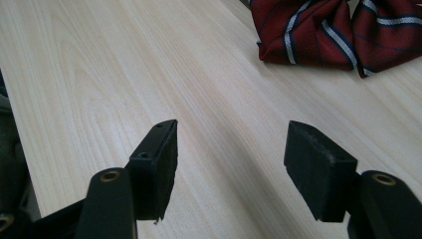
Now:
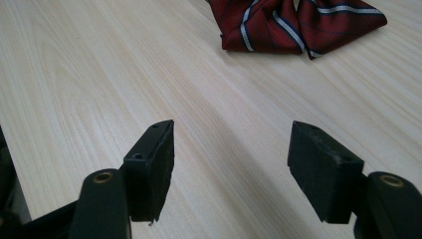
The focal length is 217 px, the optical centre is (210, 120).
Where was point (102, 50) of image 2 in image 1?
[124, 51]
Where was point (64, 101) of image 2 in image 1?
[82, 106]
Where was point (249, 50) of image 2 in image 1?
[290, 63]
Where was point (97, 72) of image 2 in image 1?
[118, 76]
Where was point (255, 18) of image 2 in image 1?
[302, 27]
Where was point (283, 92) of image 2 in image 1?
[327, 113]
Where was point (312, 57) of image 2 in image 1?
[364, 75]
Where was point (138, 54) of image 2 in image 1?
[164, 58]
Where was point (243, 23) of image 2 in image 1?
[288, 32]
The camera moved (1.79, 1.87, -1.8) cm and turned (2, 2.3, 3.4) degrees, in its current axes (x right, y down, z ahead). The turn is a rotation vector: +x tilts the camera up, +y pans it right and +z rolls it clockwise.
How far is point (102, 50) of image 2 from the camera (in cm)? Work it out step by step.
In image 1: (124, 51)
Lens distortion: small
Corrected for the turn = (124, 51) rotated by (-2, -2.3, -3.4) degrees = (111, 64)
Disparity in y = 64 - 50 = 14 px
Pixels from centre = 64 - 120 = -56 px
Depth = (focal length · move down - pixels from centre · move ahead) / disparity = (217 · 1.87 - (-56) · (-1.8)) / 14 = (405.79 - 100.8) / 14 = 304.99 / 14 = 21.8 cm
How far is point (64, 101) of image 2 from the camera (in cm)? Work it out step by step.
In image 1: (82, 106)
Lens distortion: small
Corrected for the turn = (82, 106) rotated by (-2, -2.3, -3.4) degrees = (70, 121)
Disparity in y = 121 - 101 = 20 px
Pixels from centre = 121 - 120 = 1 px
Depth = (focal length · move down - pixels from centre · move ahead) / disparity = (217 · 1.87 - 1 · (-1.8)) / 20 = (405.79 - (-1.8)) / 20 = 407.59 / 20 = 20.4 cm
